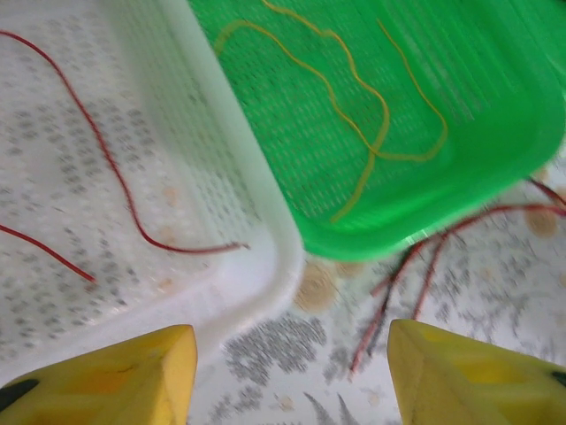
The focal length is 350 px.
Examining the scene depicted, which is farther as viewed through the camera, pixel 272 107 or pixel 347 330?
pixel 272 107

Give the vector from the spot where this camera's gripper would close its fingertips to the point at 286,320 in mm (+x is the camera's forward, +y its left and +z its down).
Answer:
(189, 1, 53)

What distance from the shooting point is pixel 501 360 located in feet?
0.228

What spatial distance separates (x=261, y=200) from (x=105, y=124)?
17.6 cm

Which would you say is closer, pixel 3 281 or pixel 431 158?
pixel 3 281

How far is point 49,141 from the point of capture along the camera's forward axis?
27.4 cm

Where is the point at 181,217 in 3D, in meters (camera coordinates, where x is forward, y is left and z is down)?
(0.281, 0.085, 0.004)

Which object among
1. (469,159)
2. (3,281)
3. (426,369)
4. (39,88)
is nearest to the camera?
(426,369)

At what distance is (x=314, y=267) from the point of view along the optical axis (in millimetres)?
298

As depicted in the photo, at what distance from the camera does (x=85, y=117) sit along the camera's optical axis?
284 mm

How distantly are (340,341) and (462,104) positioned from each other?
0.251 meters

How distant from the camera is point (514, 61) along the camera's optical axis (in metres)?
0.285

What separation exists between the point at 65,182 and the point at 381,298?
278 mm

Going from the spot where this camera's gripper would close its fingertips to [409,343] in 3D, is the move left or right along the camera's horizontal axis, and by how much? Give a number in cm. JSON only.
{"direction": "right", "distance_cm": 2.7}

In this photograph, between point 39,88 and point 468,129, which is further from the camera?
point 468,129

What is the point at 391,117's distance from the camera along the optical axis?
34.6 centimetres

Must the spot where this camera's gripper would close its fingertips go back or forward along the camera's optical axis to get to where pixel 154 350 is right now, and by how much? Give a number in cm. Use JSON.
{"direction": "back", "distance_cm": 1.7}

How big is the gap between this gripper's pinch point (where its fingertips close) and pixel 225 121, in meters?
0.145

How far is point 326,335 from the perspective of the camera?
28.6 cm

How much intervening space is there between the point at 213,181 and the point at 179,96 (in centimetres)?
6.6

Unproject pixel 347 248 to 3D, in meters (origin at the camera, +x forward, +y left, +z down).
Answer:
(0.206, -0.036, 0.021)

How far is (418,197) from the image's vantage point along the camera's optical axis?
0.274 meters

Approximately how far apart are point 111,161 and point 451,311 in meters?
0.323

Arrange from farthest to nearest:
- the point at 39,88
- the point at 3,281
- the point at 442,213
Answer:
1. the point at 39,88
2. the point at 3,281
3. the point at 442,213

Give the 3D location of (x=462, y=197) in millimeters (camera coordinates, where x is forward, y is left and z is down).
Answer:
(230, -118, -10)

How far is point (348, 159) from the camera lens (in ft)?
1.069

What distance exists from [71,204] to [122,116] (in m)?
0.084
